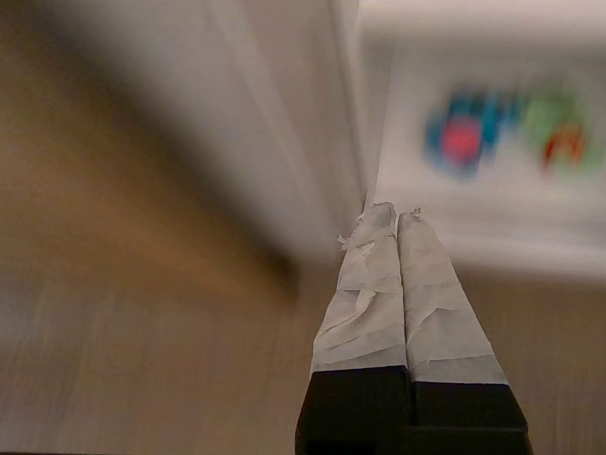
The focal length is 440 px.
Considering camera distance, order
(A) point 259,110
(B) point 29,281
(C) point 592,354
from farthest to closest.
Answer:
(B) point 29,281 → (C) point 592,354 → (A) point 259,110

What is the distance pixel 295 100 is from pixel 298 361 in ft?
1.870

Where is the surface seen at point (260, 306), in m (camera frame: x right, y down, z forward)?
(-0.073, 0.141, 0.788)

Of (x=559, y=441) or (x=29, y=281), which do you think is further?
(x=29, y=281)

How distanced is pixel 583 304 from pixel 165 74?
2.604ft

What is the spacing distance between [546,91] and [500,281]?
37.9 cm

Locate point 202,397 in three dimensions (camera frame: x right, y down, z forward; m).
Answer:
(-0.186, 0.318, 0.835)

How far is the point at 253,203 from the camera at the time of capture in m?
0.607

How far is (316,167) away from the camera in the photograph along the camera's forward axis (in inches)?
19.57

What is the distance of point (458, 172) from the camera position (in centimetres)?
80.6

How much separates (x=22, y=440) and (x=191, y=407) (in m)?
0.331

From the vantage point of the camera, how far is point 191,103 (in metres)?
0.393

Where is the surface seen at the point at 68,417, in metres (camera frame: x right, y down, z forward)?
(-0.442, 0.361, 0.870)

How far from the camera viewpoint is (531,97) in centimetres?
76.8

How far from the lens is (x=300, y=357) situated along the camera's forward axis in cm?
82.2

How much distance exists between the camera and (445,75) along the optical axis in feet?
2.844

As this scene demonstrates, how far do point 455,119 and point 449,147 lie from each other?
5.7 cm

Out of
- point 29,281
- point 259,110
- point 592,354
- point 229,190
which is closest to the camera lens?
point 259,110

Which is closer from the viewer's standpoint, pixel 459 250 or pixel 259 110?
pixel 259 110

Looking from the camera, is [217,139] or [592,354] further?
[592,354]

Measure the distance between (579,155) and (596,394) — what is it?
0.422 m

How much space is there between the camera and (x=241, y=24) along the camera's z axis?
0.301 m

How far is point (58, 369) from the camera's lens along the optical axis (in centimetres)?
90.2
